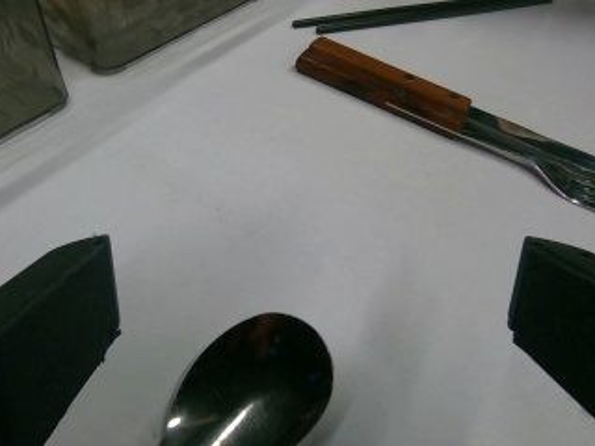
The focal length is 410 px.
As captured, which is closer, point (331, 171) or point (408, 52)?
point (331, 171)

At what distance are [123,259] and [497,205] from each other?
16.4 centimetres

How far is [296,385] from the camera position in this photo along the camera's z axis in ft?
0.366

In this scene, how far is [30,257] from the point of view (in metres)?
0.139

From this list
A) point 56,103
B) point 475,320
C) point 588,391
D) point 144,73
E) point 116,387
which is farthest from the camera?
point 144,73

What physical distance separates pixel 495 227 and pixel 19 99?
0.215 meters

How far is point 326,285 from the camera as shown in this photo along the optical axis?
5.94 inches

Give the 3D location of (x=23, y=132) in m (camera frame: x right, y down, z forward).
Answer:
(-0.124, -0.041, 0.176)

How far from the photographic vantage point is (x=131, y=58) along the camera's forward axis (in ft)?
0.704

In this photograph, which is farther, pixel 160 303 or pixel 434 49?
pixel 434 49

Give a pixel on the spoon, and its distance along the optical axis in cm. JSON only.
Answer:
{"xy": [255, 385], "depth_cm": 11.1}

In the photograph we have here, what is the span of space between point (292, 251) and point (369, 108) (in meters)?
0.108

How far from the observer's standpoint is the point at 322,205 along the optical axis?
175mm

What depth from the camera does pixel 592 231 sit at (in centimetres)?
19.0

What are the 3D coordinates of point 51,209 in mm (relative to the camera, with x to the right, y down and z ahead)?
(-97, -5, 153)

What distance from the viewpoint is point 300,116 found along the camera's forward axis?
21.2 centimetres

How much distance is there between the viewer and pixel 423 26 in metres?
0.300

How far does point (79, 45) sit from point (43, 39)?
4.1 cm
